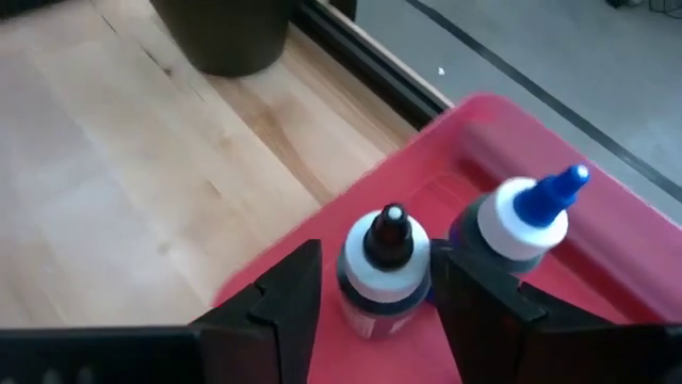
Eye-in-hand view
> Relative move from jaws to the blue-capped bottle @ 528,212? Measure in m.
Travel 0.049 metres to the right, 0.010 metres up and 0.009 metres forward.
> Tell me the end-effector-frame translation to the black-capped bottle @ 387,250. Measure in m.
The move is 0.001 metres to the right, 0.004 metres up and 0.006 metres back.
